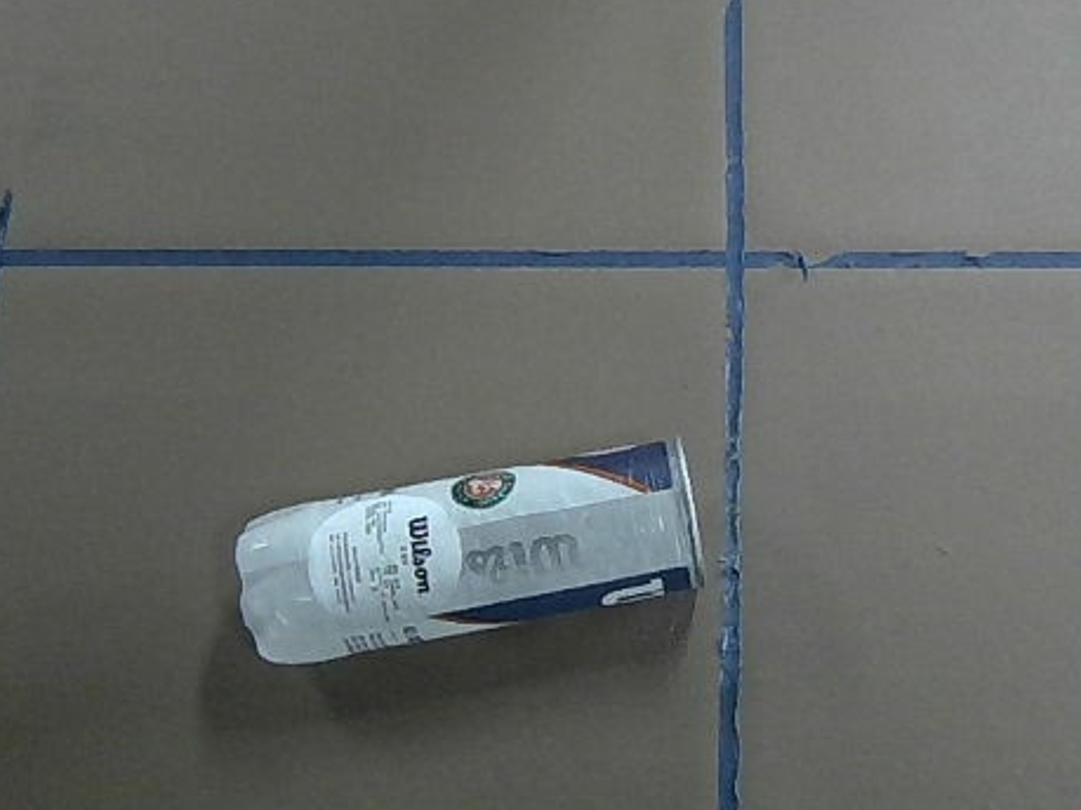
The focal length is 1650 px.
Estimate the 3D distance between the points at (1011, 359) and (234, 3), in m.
0.491
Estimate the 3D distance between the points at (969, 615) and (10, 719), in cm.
47.2
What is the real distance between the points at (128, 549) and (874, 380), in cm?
39.3
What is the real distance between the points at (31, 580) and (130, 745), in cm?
10.3
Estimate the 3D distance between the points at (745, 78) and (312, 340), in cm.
28.3
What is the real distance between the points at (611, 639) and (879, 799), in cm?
15.4
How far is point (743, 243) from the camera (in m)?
0.899
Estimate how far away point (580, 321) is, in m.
0.885
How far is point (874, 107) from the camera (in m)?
0.935
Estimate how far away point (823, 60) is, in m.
0.944
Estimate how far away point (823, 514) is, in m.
0.849
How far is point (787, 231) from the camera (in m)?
0.900
